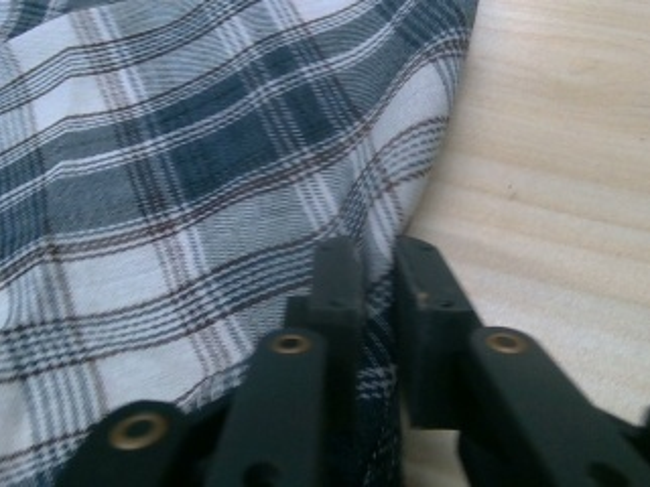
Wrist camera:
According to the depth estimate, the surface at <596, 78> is 12.9 cm from the camera.
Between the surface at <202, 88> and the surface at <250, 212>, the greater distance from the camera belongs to the surface at <202, 88>.
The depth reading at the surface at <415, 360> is 7.3 cm.
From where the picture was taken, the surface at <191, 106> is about 13.9 cm away.
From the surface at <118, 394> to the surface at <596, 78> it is 15.1 cm.
